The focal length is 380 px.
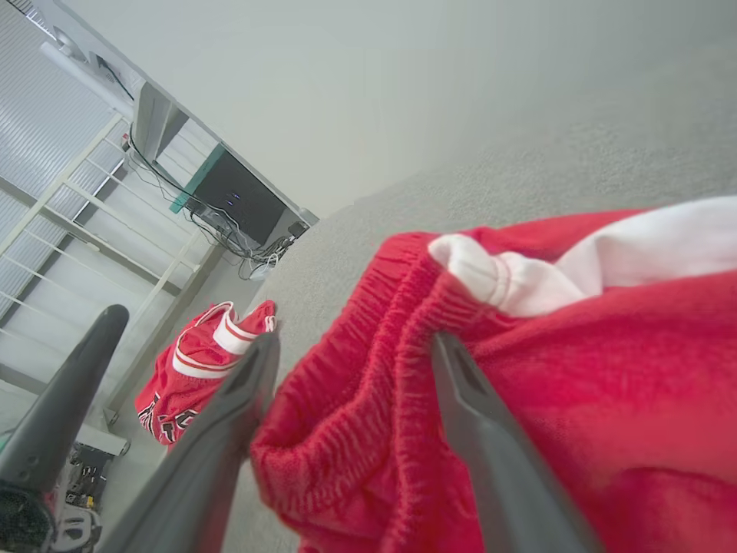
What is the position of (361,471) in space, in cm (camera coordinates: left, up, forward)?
(0.2, -5.3, 9.8)

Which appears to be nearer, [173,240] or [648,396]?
[648,396]

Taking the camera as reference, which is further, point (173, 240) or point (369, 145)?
point (173, 240)

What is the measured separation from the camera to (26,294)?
93.01 inches

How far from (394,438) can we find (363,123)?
2.492ft

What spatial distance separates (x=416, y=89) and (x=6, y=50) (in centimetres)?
303.2

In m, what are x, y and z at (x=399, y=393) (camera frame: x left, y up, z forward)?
(-0.008, -0.032, 0.101)

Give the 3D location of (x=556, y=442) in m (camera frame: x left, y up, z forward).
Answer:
(-0.046, -0.041, 0.092)

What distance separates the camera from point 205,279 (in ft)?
9.99

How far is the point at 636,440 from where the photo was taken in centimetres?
8.4

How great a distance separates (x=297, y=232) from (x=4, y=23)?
243.1cm

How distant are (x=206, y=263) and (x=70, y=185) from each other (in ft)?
3.45

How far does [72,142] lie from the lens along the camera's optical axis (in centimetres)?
249.2

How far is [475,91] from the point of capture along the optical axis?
2.059 ft

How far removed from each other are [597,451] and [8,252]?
10.712ft

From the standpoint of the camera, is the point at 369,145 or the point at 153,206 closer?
the point at 369,145

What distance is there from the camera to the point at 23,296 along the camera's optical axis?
2.35 m

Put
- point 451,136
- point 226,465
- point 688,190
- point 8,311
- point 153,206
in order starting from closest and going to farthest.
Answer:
point 226,465, point 688,190, point 451,136, point 8,311, point 153,206

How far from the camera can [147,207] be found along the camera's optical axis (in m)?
2.88

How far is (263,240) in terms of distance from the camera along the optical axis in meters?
2.31

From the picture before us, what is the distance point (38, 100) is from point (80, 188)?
0.58 meters

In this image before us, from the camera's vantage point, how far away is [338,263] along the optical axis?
0.37 m

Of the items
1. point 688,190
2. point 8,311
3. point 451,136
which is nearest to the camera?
point 688,190
